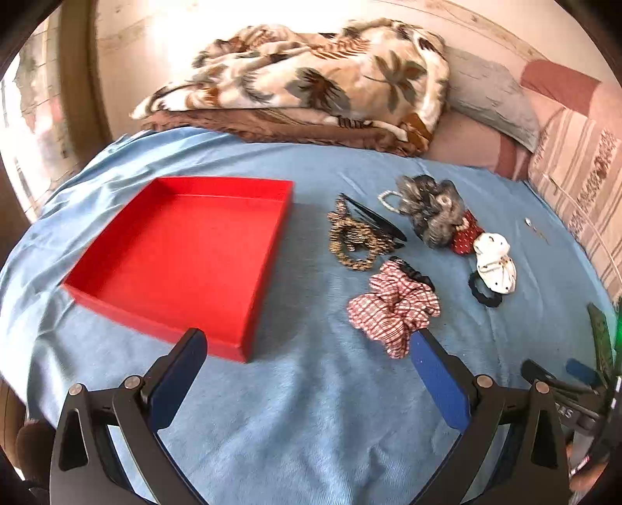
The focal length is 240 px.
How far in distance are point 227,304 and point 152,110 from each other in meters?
0.784

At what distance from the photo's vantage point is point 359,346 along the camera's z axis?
190 mm

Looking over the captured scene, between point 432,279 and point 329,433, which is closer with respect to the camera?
point 329,433

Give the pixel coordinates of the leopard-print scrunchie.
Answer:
(356, 243)

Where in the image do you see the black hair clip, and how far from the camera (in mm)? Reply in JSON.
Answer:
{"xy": [379, 222], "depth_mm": 265}

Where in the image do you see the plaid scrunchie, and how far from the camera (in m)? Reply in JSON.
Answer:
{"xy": [393, 307], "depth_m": 0.192}

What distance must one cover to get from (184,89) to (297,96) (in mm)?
370

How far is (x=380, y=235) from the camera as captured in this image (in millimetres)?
251

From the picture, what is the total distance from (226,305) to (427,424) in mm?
203

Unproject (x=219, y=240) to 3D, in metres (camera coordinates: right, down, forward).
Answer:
(-0.106, -0.024, 0.268)

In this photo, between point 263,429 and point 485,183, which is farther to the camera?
point 485,183

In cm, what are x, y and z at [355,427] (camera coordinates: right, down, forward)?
(3.4, 12.0, 14.1)

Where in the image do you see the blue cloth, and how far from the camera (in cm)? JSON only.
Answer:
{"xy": [311, 408], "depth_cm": 15.1}

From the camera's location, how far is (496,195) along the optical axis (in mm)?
412

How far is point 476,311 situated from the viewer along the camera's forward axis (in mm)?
217

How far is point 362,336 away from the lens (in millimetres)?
197

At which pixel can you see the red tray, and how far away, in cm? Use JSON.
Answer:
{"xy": [187, 249], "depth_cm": 25.4}

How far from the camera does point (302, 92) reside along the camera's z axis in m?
0.422

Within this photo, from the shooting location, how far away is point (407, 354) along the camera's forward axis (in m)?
0.183

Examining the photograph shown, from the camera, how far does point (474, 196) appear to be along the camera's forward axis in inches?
15.65

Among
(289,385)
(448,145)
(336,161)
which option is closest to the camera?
(289,385)

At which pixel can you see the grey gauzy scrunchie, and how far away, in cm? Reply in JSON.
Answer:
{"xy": [432, 208], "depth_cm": 25.6}

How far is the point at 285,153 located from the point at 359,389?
1.472 ft
